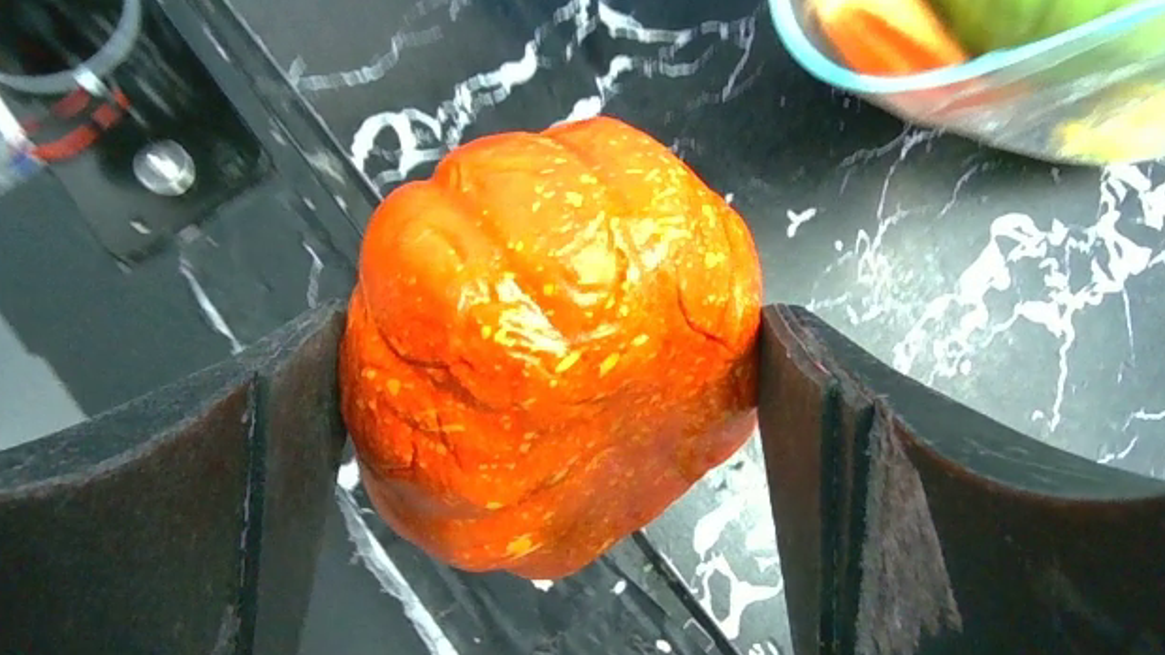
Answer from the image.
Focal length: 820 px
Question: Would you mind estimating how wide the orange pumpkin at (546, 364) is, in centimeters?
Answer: 6.6 centimeters

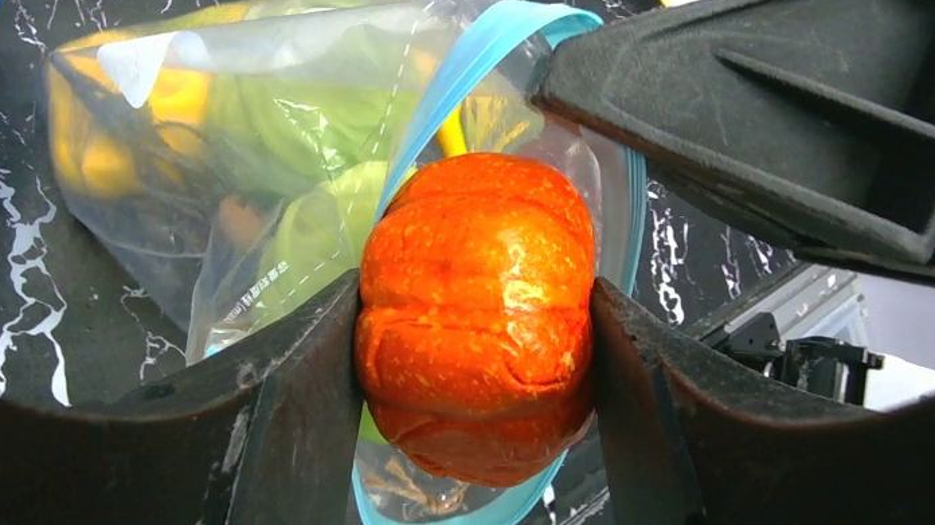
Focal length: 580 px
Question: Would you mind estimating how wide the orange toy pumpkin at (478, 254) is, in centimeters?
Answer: 4.8 centimeters

